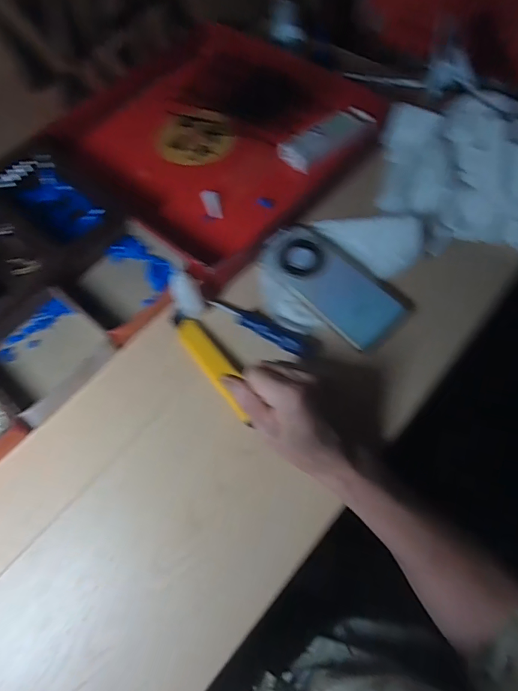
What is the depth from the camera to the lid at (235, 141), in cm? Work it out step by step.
Edges: (194, 276), (379, 94)
Real size across the line of sight ≈ 36.4 cm
Size in the image = √((379 − 194)² + (276 − 94)²) = 260 px
Focal length ≈ 440 px
Distance from the camera = focal length × real size / size in the image = 440 × 36.4 / 260 = 61.6 cm
